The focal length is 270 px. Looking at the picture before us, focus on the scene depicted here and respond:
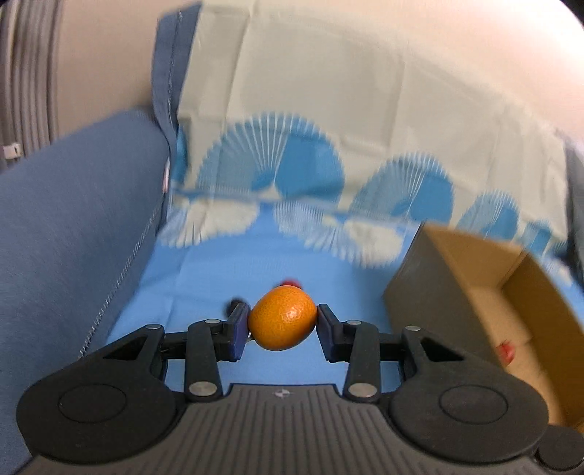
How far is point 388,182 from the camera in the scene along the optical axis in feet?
1.70

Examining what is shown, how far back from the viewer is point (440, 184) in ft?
1.76

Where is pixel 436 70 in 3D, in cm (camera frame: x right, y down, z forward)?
(32.4, -37.4, 42.5)

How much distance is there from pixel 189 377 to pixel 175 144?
0.47 meters

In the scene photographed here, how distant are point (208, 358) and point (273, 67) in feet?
1.58

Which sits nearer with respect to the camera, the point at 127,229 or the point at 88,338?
the point at 88,338

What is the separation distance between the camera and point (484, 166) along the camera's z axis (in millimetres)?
526

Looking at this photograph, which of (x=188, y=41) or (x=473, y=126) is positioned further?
(x=473, y=126)

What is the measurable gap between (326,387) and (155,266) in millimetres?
354

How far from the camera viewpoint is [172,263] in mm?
363

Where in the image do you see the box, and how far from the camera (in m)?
(493, 292), 0.410 m

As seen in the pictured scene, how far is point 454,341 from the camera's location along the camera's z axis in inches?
8.78

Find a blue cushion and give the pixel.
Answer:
(73, 219)

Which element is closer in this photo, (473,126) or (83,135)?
(83,135)

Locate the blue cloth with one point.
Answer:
[204,278]

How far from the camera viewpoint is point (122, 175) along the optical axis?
11.07 inches

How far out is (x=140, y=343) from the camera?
81 mm

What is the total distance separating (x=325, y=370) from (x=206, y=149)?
0.39 metres

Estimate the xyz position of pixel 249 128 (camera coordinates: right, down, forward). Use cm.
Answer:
(-6.1, -20.4, 44.3)

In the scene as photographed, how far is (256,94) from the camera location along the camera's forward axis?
42.1cm
